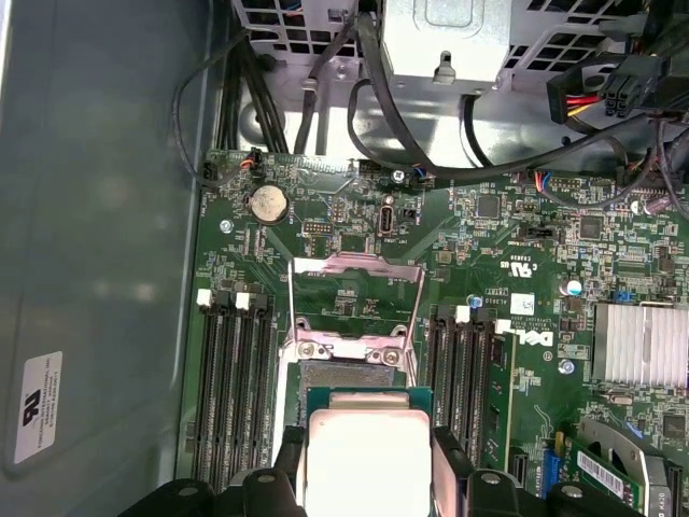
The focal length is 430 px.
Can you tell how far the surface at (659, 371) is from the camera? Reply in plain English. The surface at (659, 371) sits 22.2 cm from the camera.
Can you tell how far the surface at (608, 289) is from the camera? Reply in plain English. The surface at (608, 289) sits 23.6 cm from the camera.
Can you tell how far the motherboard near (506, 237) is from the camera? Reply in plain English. The motherboard near (506, 237) sits 23.9 cm from the camera.
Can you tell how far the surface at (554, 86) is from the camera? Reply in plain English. The surface at (554, 86) sits 20.0 cm from the camera.
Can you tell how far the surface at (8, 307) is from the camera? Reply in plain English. The surface at (8, 307) sits 11.1 cm from the camera.
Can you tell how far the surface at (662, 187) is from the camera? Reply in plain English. The surface at (662, 187) sits 23.4 cm from the camera.
